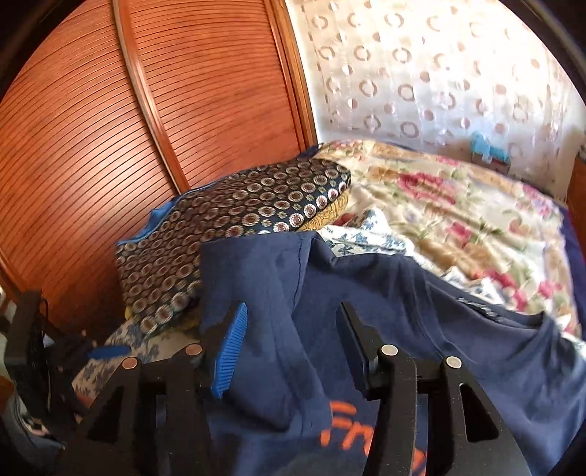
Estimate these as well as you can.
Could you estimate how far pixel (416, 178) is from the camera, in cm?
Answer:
83.8 cm
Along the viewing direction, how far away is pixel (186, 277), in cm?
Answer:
21.6 cm
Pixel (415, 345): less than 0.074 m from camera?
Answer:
no
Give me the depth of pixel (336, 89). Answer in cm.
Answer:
157.2 cm
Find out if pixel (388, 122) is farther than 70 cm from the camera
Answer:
yes
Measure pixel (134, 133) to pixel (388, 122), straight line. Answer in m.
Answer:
1.758 m
